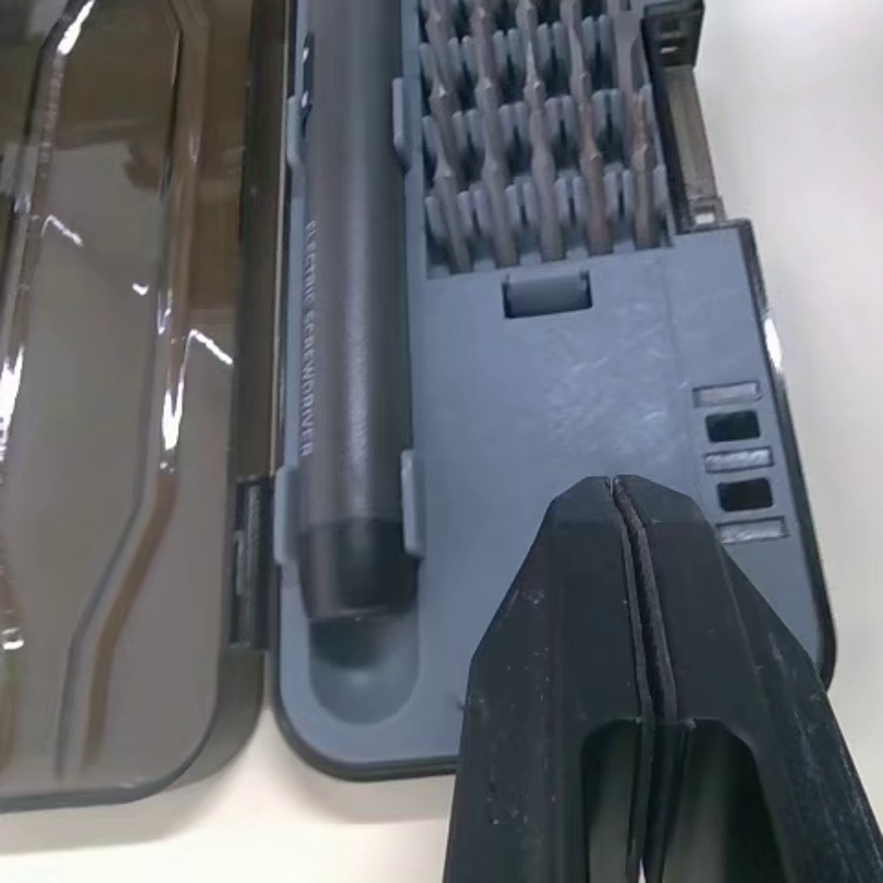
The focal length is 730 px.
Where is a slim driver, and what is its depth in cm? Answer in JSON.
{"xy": [350, 350], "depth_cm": 11.3}
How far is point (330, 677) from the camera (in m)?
0.109
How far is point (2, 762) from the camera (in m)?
0.120
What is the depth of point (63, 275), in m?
0.144
